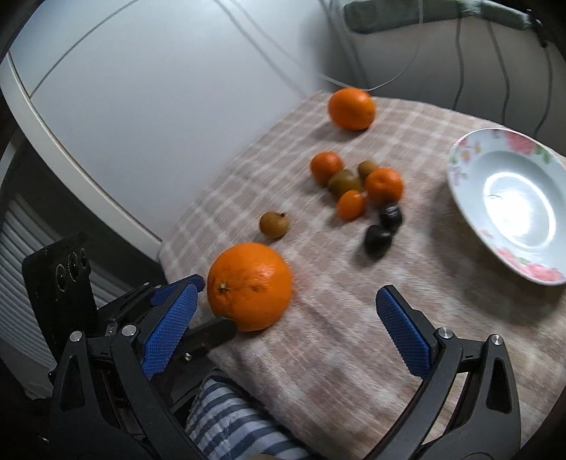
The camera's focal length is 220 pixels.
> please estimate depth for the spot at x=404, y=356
70 millimeters.
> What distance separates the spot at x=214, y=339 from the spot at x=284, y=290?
59 millimeters.
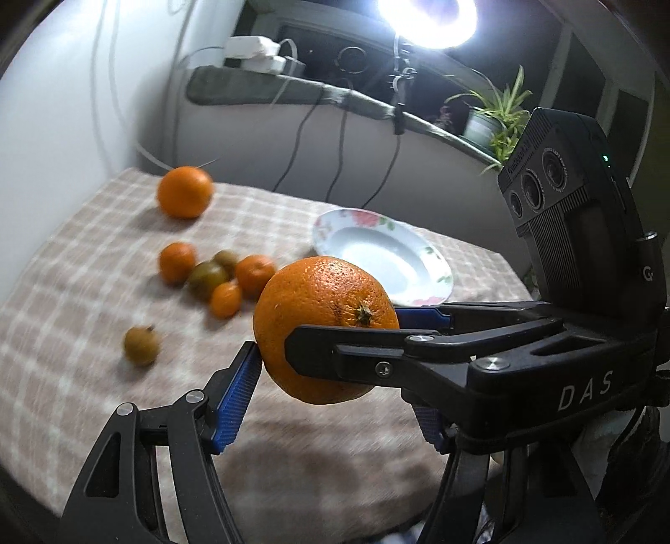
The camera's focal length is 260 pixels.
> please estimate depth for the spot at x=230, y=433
70 millimeters.
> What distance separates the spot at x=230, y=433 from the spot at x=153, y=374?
115 millimeters.
